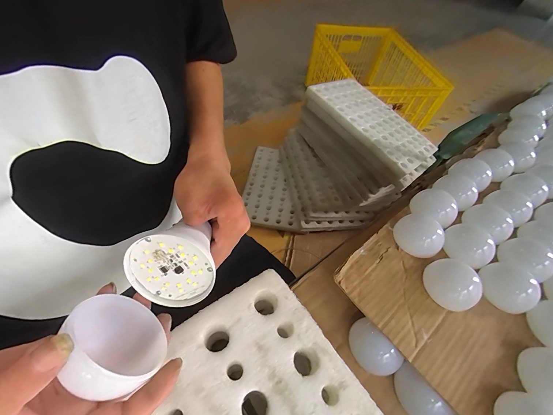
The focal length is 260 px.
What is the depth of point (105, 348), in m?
0.16
